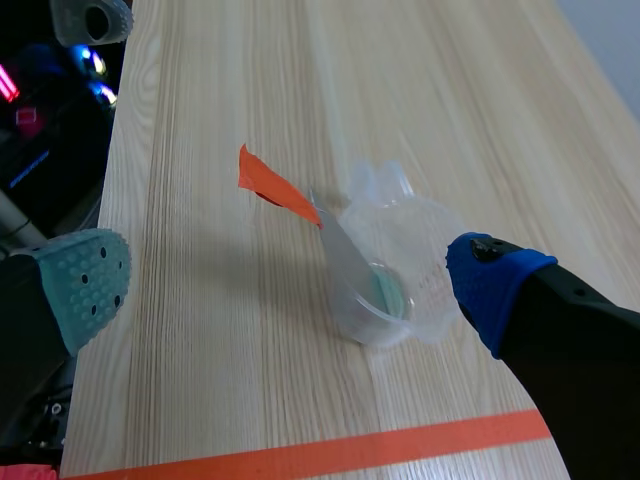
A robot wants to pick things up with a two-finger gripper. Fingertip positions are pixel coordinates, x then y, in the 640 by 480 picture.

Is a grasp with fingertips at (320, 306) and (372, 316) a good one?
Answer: No

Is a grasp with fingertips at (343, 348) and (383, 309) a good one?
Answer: Yes

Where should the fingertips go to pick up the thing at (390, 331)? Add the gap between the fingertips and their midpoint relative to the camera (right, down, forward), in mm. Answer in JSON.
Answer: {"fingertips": [[332, 339], [369, 300]], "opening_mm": 43, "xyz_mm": [19, 62, 299]}

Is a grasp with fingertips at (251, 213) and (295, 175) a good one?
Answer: Yes

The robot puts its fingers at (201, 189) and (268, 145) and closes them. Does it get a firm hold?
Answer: No

